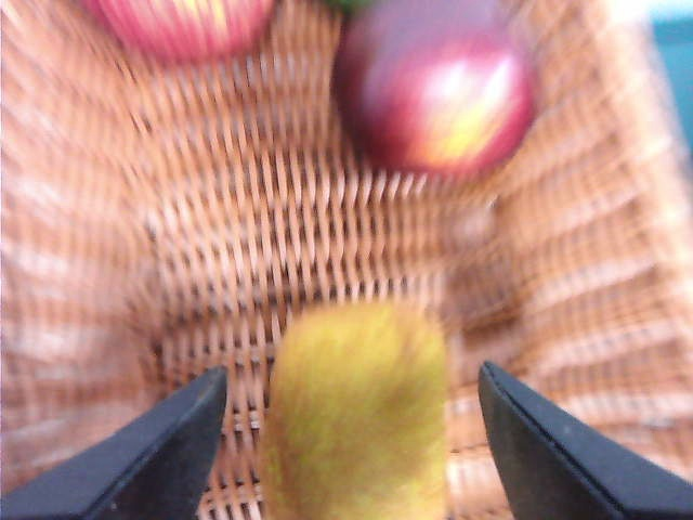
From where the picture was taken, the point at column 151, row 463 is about 86 mm away.
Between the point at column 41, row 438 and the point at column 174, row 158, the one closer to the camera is the point at column 41, row 438.
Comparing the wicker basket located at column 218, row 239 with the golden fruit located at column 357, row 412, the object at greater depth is the wicker basket.
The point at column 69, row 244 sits 147 mm from the camera.
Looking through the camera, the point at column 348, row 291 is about 182 mm away.
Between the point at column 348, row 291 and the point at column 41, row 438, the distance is 102 mm.
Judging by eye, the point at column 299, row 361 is 131 mm from the camera.
